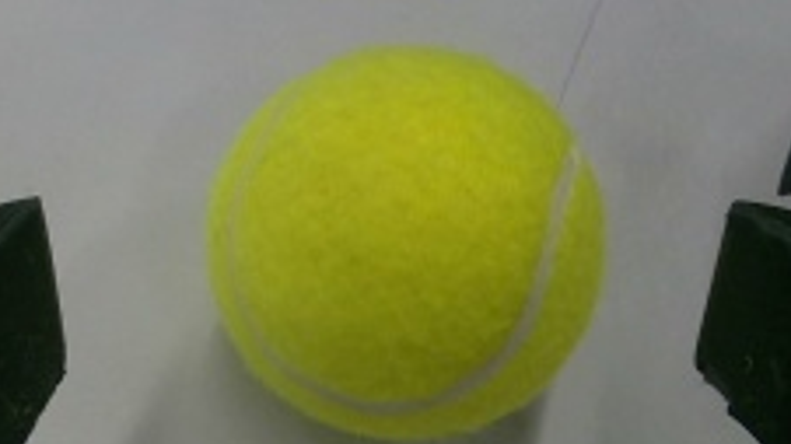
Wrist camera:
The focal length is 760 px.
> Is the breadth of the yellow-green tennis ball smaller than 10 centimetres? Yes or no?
yes
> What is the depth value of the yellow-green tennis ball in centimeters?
10.3 centimetres
